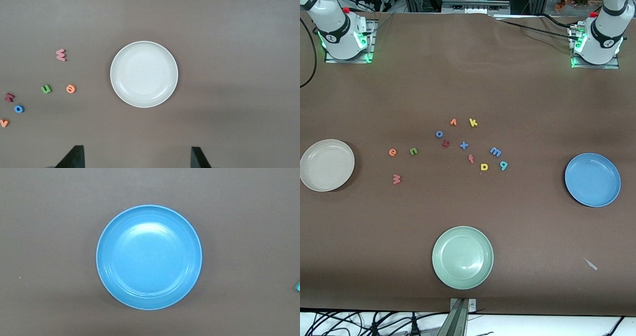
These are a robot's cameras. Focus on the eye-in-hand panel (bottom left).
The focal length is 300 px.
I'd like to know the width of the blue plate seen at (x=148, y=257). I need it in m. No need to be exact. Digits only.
0.20
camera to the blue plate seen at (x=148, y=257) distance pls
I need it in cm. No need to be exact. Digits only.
58
